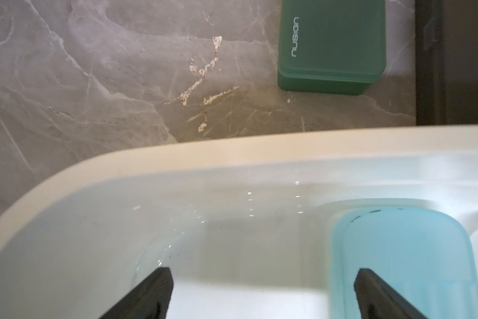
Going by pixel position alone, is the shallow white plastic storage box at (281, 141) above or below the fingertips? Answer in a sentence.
The shallow white plastic storage box at (281, 141) appears above the fingertips in the image.
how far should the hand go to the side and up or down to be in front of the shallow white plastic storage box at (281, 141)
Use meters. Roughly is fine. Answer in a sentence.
That's 0.01 m right and 0.07 m up.
